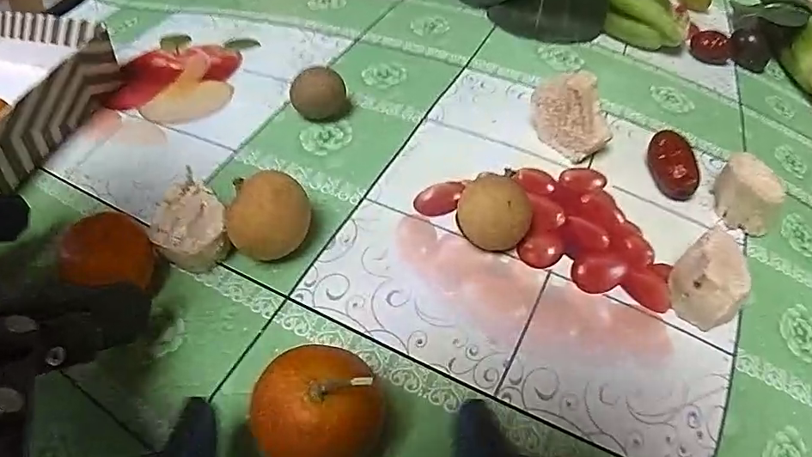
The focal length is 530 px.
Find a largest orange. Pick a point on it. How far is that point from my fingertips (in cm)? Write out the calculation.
Where the fingertips would meet: pixel (338, 418), depth ~ 12.9 cm
Largest orange: pixel (312, 419), depth ~ 10.8 cm
Ahead = object depth - fingertip depth = 10.8 - 12.9 = -2.1 cm
Right of the fingertips ~ -0.6 cm
Down from the fingertips ~ -0.6 cm
Total distance = sqrt(ahead**2 + right**2 + down**2) = sqrt((-2.1)**2 + (-0.6)**2 + (-0.6)**2) = 2.3 cm
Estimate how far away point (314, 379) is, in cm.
11.1
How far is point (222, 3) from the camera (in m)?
0.297
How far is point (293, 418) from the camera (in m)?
0.109
